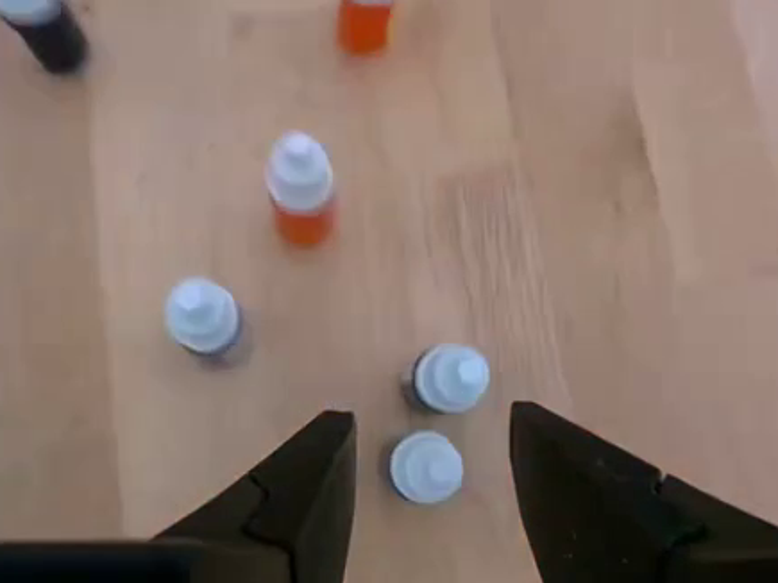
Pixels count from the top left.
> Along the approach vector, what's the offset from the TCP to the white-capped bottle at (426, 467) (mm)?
Approximately 23 mm
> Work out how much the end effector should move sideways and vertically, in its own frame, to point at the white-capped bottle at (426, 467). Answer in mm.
Right by 1 mm and down by 25 mm
